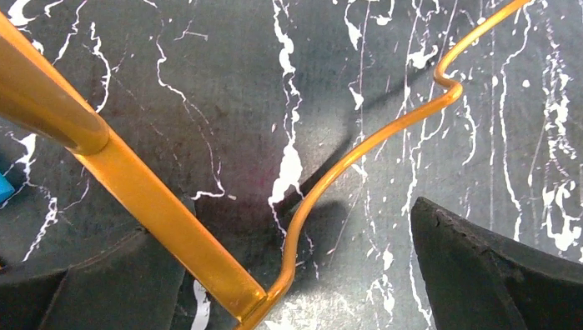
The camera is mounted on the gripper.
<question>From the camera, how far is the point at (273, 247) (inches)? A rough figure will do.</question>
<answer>6 inches.</answer>
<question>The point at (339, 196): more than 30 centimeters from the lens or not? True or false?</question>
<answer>False.</answer>
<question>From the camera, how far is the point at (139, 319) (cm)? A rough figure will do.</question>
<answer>10 centimeters.</answer>
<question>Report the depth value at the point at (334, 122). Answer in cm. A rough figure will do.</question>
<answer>18 centimeters.</answer>
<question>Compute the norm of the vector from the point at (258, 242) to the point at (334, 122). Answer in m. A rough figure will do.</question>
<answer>0.07 meters.</answer>
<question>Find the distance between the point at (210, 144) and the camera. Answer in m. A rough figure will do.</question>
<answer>0.16 meters.</answer>
